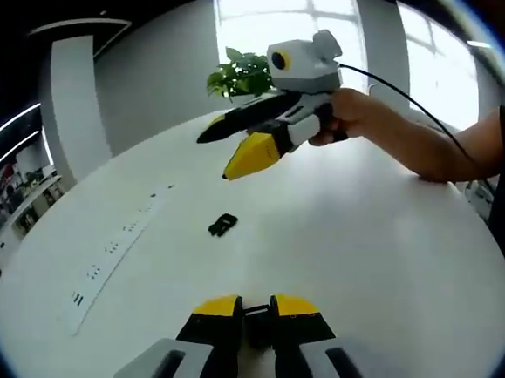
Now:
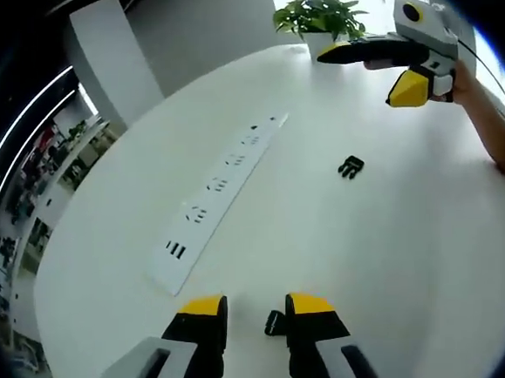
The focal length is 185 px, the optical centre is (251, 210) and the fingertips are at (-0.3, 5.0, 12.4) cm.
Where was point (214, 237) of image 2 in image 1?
[104, 290]
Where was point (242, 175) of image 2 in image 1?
[130, 240]
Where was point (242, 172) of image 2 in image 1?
[131, 237]
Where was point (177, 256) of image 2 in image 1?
[77, 304]
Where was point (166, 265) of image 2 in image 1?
[69, 310]
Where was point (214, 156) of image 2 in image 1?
[117, 222]
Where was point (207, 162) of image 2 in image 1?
[111, 228]
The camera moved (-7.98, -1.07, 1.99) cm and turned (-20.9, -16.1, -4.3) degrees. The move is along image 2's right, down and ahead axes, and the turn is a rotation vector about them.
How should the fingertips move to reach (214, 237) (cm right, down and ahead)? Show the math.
Match in image 1: (104, 290)
Lens distortion: too large to triangulate
Depth ≈ 16.8 cm
Right of the camera = (x - centre x) * depth / focal length = (214 - 251) * 16.8 / 185 = -3.4 cm
Down from the camera = (y - centre y) * depth / focal length = (237 - 210) * 16.8 / 185 = 2.5 cm
Offset = (right, down, depth) - fingertips = (-3.4, 2.5, 16.8) - (-0.3, 5.0, 12.4) = (-3.1, -2.5, 4.4) cm
Between the fingers? no
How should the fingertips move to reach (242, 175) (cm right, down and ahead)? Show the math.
Match in image 1: (130, 240)
Lens distortion: too large to triangulate
Depth ≈ 20.5 cm
Right of the camera = (x - centre x) * depth / focal length = (242 - 251) * 20.5 / 185 = -1.0 cm
Down from the camera = (y - centre y) * depth / focal length = (175 - 210) * 20.5 / 185 = -3.9 cm
Offset = (right, down, depth) - fingertips = (-1.0, -3.9, 20.5) - (-0.3, 5.0, 12.4) = (-0.7, -8.9, 8.1) cm
Between the fingers? no
